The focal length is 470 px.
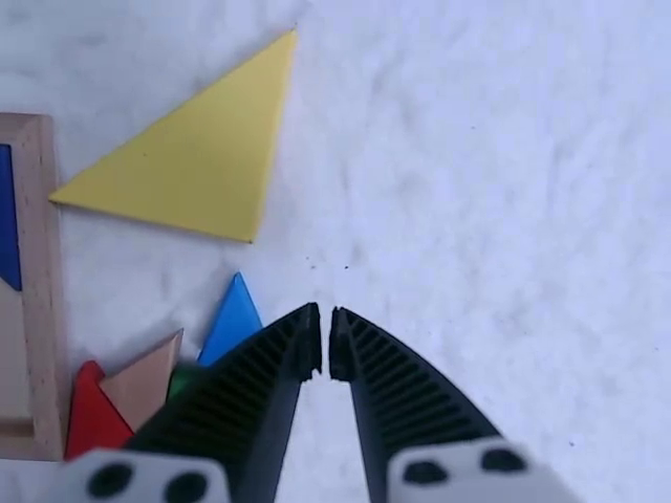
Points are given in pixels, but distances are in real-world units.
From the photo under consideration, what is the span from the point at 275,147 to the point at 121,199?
54 mm

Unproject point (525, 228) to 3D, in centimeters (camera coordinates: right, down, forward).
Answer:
(6.8, -0.5, 16.5)

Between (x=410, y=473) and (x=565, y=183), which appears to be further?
(x=565, y=183)

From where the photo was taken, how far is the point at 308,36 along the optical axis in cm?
15.5

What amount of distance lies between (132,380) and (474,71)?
157mm

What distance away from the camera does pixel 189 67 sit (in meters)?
0.157

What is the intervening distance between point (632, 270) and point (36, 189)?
20.3 centimetres

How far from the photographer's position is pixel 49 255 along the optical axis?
0.524 ft

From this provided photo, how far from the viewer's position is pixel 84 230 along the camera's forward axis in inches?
6.53

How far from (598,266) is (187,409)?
0.145 m

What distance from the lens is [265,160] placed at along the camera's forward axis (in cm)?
15.6

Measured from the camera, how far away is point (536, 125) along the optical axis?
15.9 cm

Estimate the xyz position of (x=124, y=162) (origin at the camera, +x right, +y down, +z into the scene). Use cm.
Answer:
(-6.6, -2.6, 15.4)

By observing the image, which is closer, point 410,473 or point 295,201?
point 410,473

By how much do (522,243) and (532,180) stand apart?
0.022 meters

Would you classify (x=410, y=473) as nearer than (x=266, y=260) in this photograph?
Yes

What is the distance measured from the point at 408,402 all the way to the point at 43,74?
6.07 inches

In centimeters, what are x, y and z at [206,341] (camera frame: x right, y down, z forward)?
(-4.4, 3.4, 16.9)

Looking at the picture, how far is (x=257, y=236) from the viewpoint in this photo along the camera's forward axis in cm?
16.6

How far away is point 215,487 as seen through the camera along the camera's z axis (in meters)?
0.072

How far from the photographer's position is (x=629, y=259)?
0.546ft
